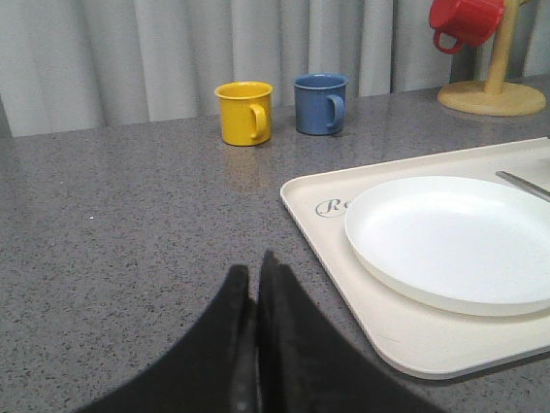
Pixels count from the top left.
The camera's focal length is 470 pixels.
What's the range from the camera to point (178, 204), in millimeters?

494 millimeters

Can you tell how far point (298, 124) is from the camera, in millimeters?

670 millimeters

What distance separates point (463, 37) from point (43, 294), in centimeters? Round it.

61 centimeters

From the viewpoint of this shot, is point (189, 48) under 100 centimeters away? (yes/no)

yes

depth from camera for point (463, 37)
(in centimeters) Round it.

66 centimeters

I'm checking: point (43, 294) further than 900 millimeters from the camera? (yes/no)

no

